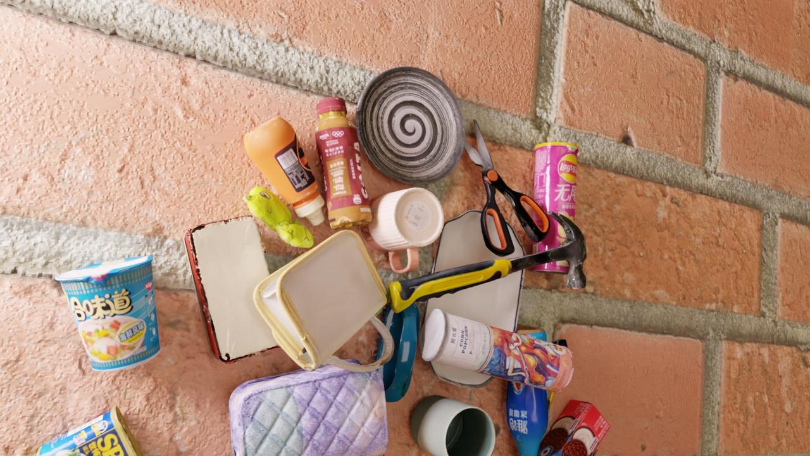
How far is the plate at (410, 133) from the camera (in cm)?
86.2
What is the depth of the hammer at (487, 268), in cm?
83.3
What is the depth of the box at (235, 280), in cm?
70.6
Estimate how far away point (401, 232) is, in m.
0.759
